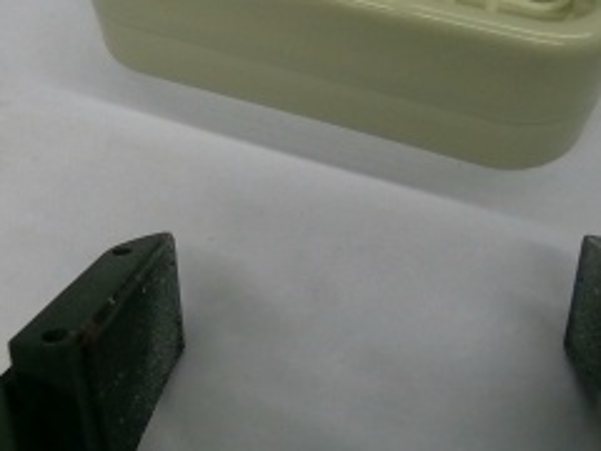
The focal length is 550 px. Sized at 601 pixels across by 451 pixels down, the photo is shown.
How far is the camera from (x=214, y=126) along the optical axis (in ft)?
0.425

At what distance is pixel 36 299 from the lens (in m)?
0.109

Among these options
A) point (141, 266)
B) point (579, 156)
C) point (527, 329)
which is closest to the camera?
point (141, 266)

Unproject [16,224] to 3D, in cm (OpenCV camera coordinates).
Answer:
(-6.0, 0.0, 11.8)

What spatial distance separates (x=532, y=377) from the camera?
0.097m

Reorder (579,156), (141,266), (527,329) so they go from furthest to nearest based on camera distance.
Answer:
1. (579,156)
2. (527,329)
3. (141,266)

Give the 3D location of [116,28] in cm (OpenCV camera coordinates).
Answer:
(-4.2, -4.5, 13.0)

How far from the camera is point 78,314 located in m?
0.065

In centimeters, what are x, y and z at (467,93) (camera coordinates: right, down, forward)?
(3.3, -2.6, 10.7)

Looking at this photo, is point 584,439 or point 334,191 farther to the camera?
point 334,191

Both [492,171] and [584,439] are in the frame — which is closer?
[584,439]

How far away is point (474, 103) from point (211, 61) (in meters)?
0.059

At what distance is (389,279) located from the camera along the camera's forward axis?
0.108 m

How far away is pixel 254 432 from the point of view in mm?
95

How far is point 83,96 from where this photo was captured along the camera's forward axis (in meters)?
0.136

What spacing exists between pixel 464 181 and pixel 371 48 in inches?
1.40

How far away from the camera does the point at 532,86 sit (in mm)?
101

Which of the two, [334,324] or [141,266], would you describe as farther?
[334,324]

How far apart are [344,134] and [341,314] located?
4.4cm

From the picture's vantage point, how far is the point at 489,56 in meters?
0.099

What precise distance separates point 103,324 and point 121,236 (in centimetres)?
5.3

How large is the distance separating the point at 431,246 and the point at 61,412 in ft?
0.248

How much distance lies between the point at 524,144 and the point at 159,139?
8.1cm
